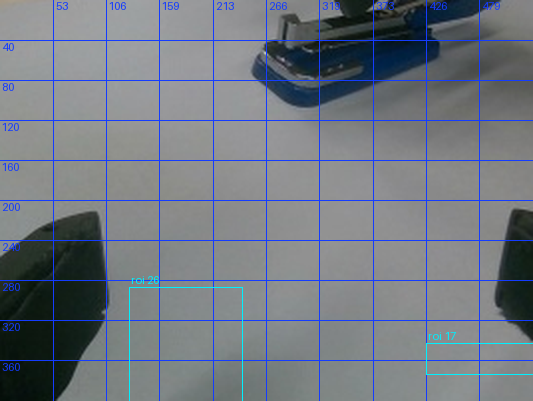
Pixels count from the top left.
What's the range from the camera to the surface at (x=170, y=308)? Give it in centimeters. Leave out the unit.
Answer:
15.6
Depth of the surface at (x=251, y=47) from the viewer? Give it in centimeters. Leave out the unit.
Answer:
30.3
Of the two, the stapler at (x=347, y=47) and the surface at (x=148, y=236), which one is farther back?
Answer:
stapler at (x=347, y=47)
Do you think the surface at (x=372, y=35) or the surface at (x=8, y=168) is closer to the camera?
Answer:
surface at (x=8, y=168)
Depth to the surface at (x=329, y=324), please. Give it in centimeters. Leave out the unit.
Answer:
15.7
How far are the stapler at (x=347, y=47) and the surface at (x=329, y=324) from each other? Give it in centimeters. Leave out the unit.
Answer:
18.3
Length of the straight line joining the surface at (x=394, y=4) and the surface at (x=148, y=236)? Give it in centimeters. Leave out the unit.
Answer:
23.0
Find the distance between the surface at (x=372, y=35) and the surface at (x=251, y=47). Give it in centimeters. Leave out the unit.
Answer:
8.3
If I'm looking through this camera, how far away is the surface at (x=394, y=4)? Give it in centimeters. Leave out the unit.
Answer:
29.3
